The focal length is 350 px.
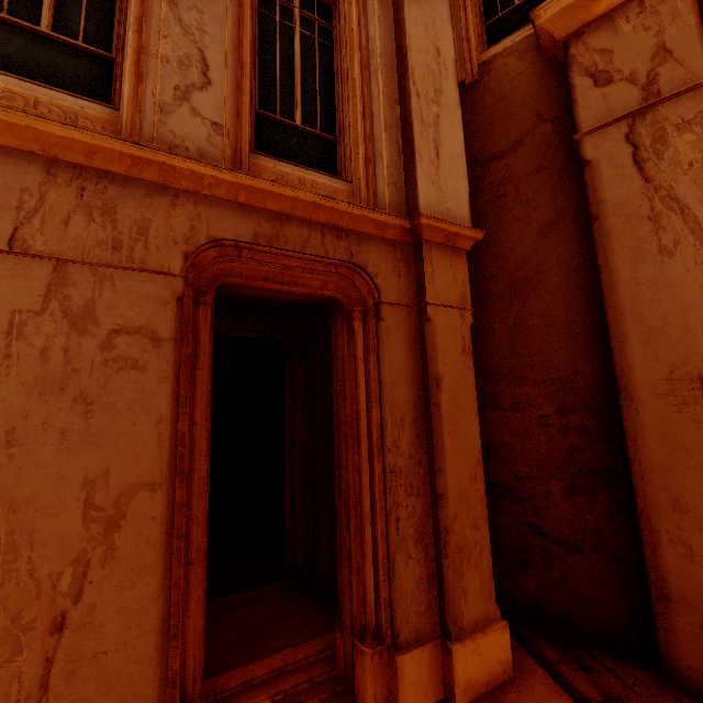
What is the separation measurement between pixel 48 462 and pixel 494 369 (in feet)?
15.5

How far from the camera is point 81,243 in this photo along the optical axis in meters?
2.47

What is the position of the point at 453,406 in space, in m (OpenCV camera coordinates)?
(1.06, 0.58, 3.68)

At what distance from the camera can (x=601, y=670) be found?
136 inches

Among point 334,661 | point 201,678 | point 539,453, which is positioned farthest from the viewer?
point 539,453

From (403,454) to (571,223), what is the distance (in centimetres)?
365

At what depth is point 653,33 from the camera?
3.89 metres

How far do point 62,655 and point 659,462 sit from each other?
16.5 ft

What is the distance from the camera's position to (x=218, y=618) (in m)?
4.31

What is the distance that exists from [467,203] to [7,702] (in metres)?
5.47

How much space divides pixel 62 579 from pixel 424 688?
307 centimetres

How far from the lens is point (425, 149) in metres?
4.01

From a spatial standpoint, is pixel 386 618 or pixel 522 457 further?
pixel 522 457

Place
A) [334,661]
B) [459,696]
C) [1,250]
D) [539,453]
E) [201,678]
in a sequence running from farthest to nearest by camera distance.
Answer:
1. [539,453]
2. [334,661]
3. [459,696]
4. [201,678]
5. [1,250]

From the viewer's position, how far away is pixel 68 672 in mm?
2092

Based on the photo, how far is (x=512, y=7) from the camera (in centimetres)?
549

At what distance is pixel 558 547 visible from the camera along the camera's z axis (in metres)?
4.20

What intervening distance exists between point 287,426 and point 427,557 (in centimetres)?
287

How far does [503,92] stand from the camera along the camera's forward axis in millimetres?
5203

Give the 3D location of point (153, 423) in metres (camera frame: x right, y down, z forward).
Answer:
(-1.41, 0.51, 2.50)

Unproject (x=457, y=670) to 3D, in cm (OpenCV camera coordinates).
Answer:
(95, 285, 314)

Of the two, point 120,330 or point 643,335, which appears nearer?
point 120,330

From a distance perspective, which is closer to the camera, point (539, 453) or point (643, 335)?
point (643, 335)
